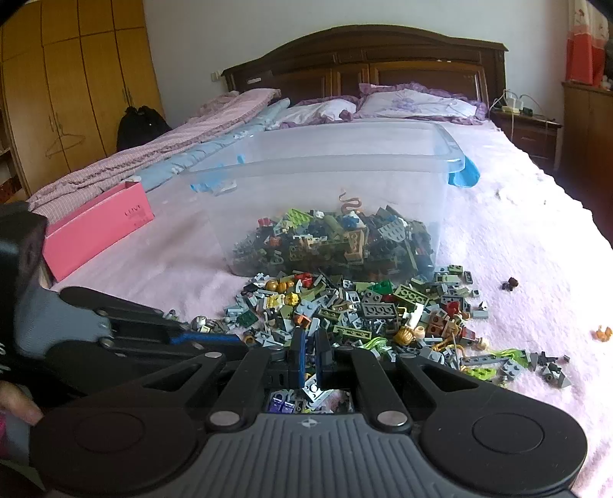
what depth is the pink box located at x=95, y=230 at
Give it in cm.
47.8 cm

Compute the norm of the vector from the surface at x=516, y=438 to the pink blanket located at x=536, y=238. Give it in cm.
38.4 cm

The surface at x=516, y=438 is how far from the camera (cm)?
4.0 cm

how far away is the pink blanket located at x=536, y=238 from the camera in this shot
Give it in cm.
30.2 cm

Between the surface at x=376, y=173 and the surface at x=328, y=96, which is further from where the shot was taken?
the surface at x=328, y=96

